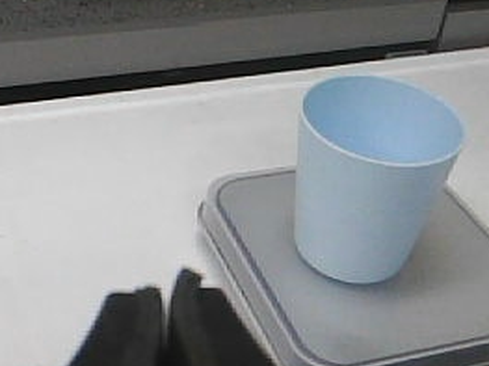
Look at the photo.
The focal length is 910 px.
If you push the cup toward the centre of the photo, on which side of it are you, right or left?
Answer:
right
Pulling the cup to centre it in the picture: is the trailing edge its left or right side?
Answer:
right
